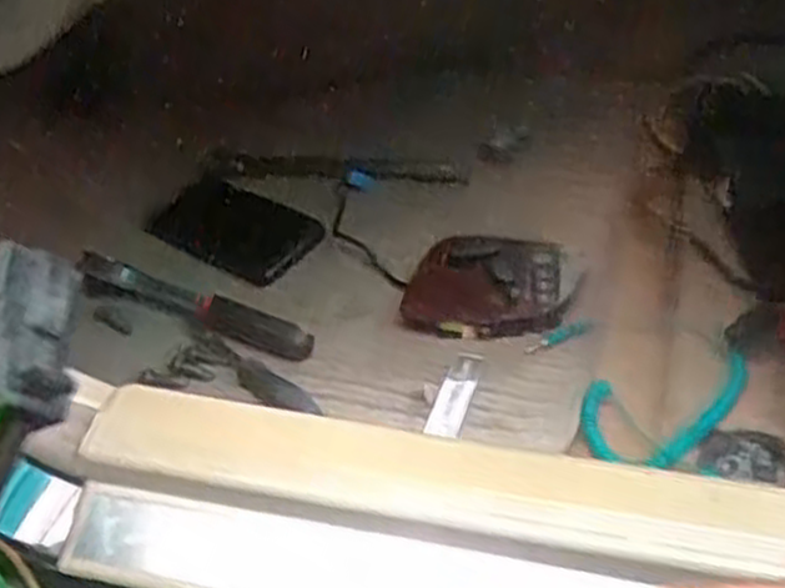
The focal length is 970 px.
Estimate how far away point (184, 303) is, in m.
0.750
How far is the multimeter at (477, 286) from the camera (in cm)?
73.6
